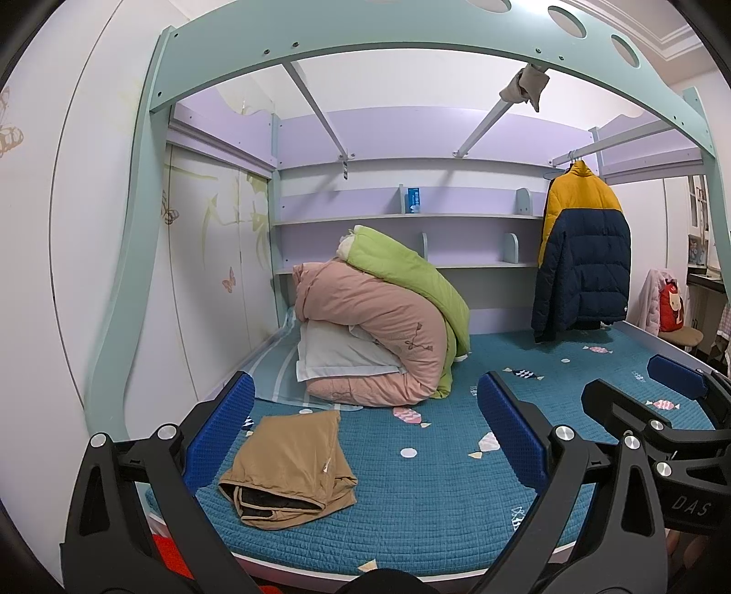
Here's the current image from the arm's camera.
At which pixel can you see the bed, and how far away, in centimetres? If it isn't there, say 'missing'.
(x=457, y=503), 46.2 cm

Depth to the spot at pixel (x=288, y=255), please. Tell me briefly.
Roughly 143.6 cm.

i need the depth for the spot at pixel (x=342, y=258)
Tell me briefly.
I'd say 94.0 cm.

